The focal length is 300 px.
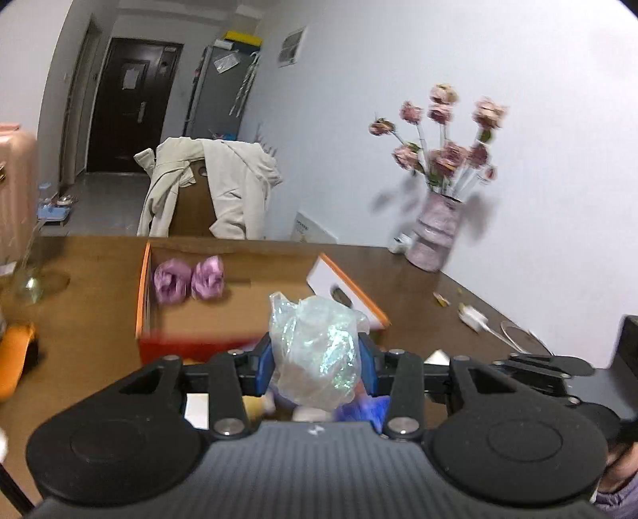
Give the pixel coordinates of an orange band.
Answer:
(15, 351)

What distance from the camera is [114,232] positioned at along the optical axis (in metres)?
2.08

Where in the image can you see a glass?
(28, 279)

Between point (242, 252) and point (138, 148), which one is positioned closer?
point (242, 252)

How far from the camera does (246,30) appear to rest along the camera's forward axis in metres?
2.65

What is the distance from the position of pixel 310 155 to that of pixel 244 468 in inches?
68.32

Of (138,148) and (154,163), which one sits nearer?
(154,163)

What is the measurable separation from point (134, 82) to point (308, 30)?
3.09m

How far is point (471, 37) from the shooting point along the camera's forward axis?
73.5 cm

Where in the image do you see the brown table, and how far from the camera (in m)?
(80, 319), 0.312 m

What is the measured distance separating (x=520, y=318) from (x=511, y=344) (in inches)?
6.95

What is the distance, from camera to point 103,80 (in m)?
2.81

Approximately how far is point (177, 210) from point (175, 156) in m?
0.21

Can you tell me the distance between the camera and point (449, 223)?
827mm

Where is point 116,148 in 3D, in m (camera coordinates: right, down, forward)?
(-2.981, -1.742, 3.422)

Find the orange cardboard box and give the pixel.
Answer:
(146, 295)

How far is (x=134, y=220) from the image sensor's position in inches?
93.40

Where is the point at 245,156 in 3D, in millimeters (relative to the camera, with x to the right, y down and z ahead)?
(-292, -443, 1119)

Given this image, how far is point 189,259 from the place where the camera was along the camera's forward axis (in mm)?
460

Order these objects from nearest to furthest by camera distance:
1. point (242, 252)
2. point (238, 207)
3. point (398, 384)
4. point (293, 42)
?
point (398, 384) → point (242, 252) → point (238, 207) → point (293, 42)

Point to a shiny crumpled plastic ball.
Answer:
[317, 351]

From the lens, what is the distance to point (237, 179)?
1.13 meters
